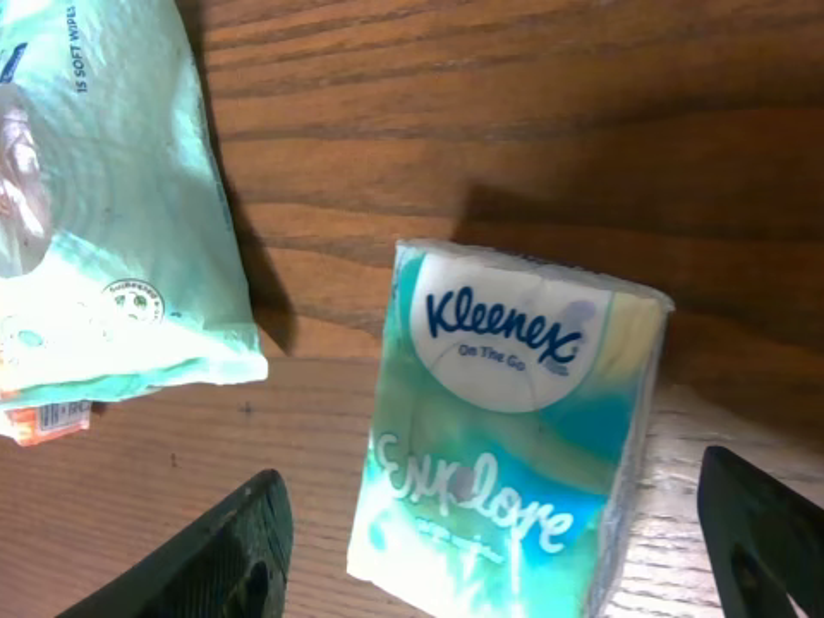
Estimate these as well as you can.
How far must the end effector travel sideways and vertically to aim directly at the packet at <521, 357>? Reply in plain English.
The lateral and vertical move bringing the gripper in line with the packet at <521, 357> is 0.007 metres to the right and 0.023 metres up.
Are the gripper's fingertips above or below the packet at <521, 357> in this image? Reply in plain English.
The gripper's fingertips appear below the packet at <521, 357> in the image.
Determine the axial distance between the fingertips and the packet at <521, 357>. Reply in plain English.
Along the gripper's pointing direction, the packet at <521, 357> lies ahead of the fingertips by 0.012 metres.
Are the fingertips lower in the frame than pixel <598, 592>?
No.
